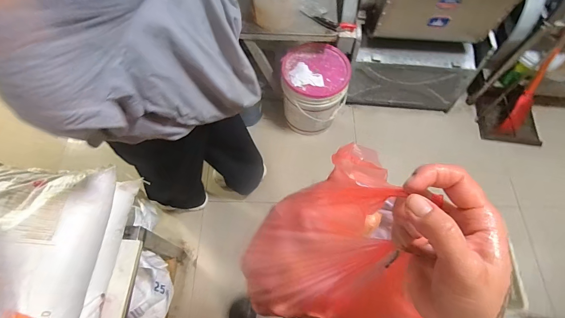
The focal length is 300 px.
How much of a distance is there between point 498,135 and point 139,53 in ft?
6.665

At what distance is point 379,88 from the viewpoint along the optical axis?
1776mm

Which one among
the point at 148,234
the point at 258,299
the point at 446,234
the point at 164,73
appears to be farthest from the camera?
the point at 148,234

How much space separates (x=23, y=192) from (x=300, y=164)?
133.3 centimetres

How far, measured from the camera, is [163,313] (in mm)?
1195

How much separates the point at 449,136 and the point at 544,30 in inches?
29.37

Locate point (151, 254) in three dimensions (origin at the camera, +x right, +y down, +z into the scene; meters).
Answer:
(-0.453, 0.332, 1.042)

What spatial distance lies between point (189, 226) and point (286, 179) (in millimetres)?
632

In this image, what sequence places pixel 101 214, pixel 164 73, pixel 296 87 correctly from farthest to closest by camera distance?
pixel 296 87 > pixel 101 214 > pixel 164 73

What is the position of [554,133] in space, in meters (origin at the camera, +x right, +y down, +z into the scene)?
(1.669, -0.154, 1.852)

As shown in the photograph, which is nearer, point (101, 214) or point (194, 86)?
point (194, 86)

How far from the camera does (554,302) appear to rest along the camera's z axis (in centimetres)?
143.7

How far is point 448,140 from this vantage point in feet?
6.669

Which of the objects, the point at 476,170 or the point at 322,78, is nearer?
the point at 322,78

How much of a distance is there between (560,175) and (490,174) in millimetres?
333

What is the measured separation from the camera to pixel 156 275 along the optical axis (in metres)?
1.198

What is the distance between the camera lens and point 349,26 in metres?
1.486

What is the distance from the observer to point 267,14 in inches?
54.34

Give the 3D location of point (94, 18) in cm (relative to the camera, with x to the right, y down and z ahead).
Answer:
(-28.1, -20.9, 45.1)

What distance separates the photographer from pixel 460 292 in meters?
0.189

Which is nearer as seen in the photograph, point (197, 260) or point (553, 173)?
point (197, 260)

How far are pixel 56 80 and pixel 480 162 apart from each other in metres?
2.210

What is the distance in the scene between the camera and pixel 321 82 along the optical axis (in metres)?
1.416
